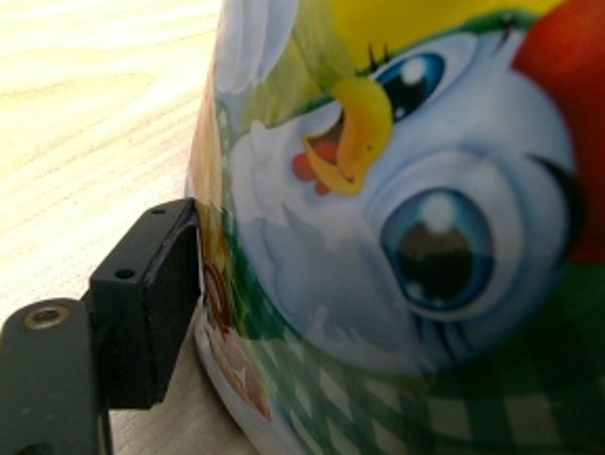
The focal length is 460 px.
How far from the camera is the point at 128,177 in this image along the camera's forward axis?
0.434ft

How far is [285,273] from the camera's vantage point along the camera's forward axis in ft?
0.234

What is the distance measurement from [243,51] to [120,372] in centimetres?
5.8

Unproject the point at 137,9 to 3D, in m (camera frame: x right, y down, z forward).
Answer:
(-0.064, -0.084, 0.175)

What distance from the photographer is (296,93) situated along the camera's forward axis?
6.7 cm

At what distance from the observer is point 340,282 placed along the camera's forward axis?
0.063 m

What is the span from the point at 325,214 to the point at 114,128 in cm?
10.3

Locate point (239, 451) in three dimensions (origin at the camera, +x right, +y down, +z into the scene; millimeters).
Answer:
(-14, 50, 100)

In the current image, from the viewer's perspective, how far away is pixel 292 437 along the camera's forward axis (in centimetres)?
8.0

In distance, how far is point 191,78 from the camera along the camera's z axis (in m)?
0.162

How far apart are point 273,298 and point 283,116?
0.096 feet

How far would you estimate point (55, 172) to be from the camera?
0.127m

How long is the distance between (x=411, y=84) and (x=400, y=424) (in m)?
0.045

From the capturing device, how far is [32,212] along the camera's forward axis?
0.388 feet

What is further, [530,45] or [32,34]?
[32,34]

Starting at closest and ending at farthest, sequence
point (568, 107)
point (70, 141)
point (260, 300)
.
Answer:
1. point (568, 107)
2. point (260, 300)
3. point (70, 141)

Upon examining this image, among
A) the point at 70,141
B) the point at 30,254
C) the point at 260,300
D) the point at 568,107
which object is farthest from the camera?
the point at 70,141

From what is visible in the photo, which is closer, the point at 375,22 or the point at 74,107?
the point at 375,22

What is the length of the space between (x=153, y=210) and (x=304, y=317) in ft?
0.140

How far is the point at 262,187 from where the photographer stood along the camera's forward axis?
74 mm

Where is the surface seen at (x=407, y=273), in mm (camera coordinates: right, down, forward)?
(13, 6, 56)

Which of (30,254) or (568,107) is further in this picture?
(30,254)

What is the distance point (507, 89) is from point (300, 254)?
0.035m
